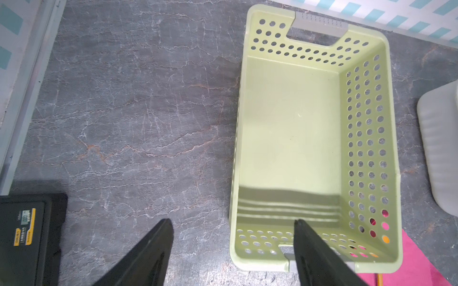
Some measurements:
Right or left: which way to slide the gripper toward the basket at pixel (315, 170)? right
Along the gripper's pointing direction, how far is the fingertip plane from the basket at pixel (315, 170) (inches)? 6.3 in
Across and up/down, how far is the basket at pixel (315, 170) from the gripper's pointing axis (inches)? right 5.8 in; down 3.2 in
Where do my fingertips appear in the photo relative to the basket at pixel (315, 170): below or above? below
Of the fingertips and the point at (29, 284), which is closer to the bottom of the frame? the point at (29, 284)
